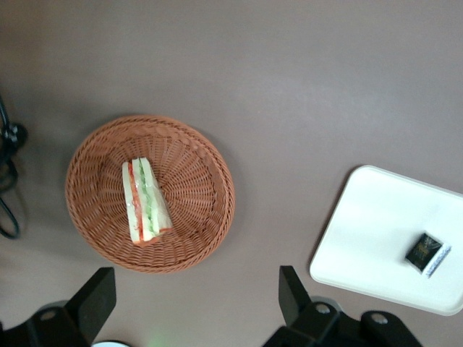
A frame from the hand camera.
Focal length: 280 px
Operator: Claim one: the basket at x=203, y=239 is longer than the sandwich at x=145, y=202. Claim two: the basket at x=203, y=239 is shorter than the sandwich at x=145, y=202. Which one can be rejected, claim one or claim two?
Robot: claim two
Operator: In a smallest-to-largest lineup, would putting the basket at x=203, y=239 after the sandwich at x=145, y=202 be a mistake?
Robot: no
